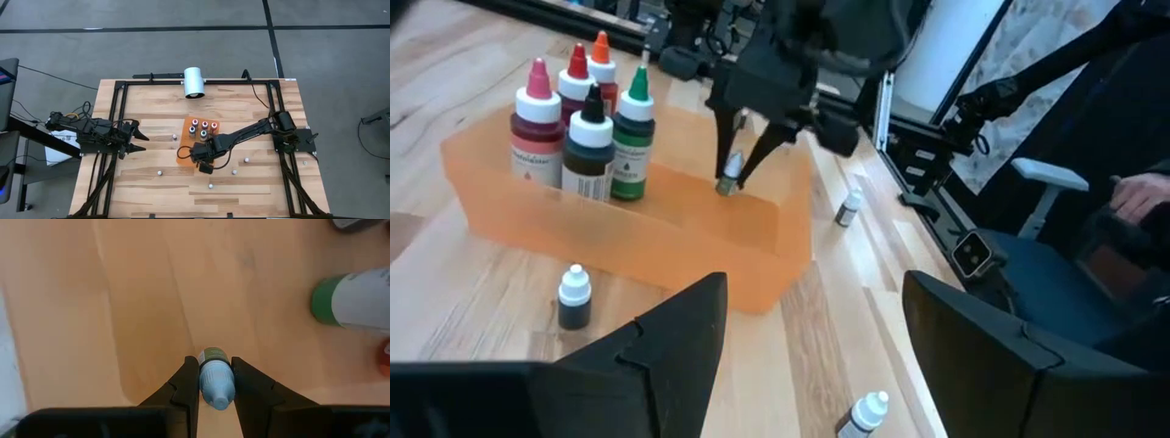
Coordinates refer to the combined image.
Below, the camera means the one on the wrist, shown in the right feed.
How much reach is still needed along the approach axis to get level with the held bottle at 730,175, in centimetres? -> 28.6 cm.
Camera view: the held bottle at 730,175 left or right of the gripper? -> Left.
